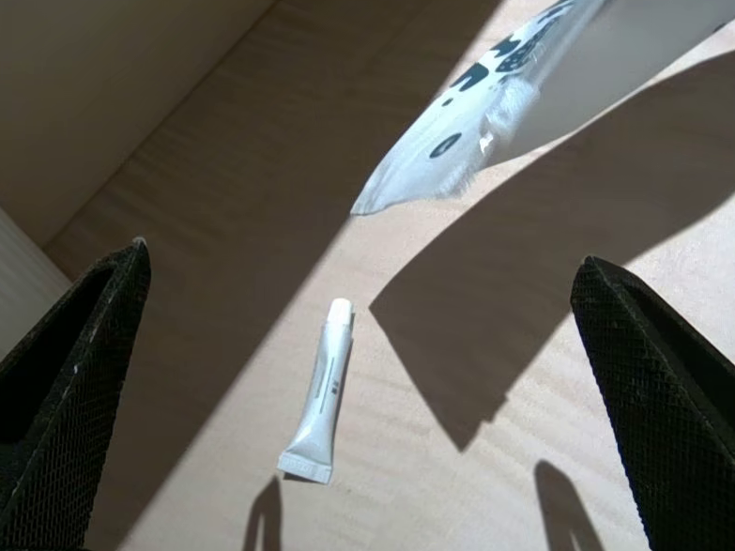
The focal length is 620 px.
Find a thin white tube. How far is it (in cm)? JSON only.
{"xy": [319, 394], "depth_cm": 24.5}
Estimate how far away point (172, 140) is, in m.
0.358
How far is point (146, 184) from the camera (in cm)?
34.1
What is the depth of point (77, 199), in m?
0.339
